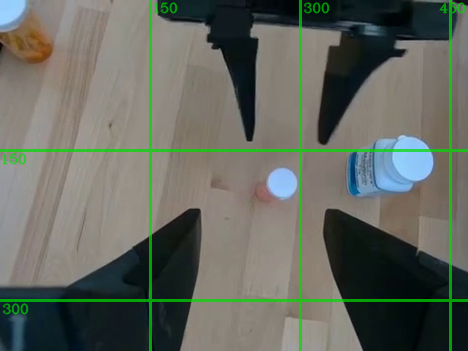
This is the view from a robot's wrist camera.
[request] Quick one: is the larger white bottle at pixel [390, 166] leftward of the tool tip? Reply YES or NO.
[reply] NO
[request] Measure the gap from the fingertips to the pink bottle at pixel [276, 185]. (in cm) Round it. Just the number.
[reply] 17
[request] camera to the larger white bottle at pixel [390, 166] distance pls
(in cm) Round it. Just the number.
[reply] 27
